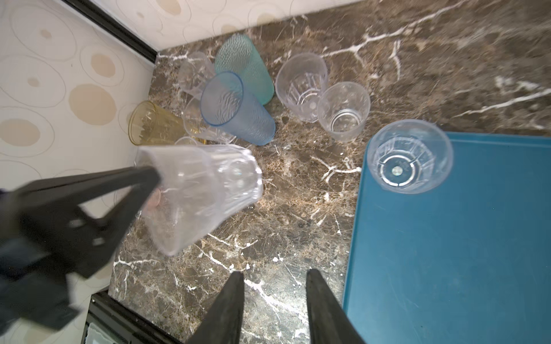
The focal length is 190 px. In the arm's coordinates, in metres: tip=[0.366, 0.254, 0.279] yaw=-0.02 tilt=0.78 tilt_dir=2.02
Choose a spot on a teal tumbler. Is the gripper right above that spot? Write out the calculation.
Teal tumbler: pixel (249, 67)
Going straight down, the gripper lands at: (338, 235)
Error right in the picture ≈ -0.113 m
Error up in the picture ≈ 0.256 m
Picture right, in the arm's axes = (cos(yaw), sin(yaw)) = (cos(-0.02), sin(-0.02)) = (1.000, -0.020)
Picture up, in the arm's axes = (-sin(yaw), cos(yaw)) = (0.020, 1.000)
Move = error right × picture right + error up × picture up = -0.113 × (1.000, -0.020) + 0.256 × (0.020, 1.000) = (-0.108, 0.258) m
Goal = tip + move = (0.366, 0.254) + (-0.108, 0.258) = (0.258, 0.512) m
Distance to move = √((-0.108)² + 0.258²) = 0.280 m
Lined up (within 0.02 m)? 0.280 ≥ 0.02, so no
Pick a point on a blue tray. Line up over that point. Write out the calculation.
Blue tray: pixel (448, 276)
Going straight down, the gripper lands at: (338, 235)
Error right in the picture ≈ 0.140 m
Error up in the picture ≈ -0.045 m
Picture right, in the arm's axes = (cos(yaw), sin(yaw)) = (cos(-0.02), sin(-0.02)) = (1.000, -0.020)
Picture up, in the arm's axes = (-sin(yaw), cos(yaw)) = (0.020, 1.000)
Move = error right × picture right + error up × picture up = 0.140 × (1.000, -0.020) + (-0.045) × (0.020, 1.000) = (0.139, -0.048) m
Goal = tip + move = (0.366, 0.254) + (0.139, -0.048) = (0.505, 0.206) m
Distance to move = √(0.139² + (-0.048)²) = 0.147 m
Lined up already (within 0.02 m)? 0.147 ≥ 0.02, so no
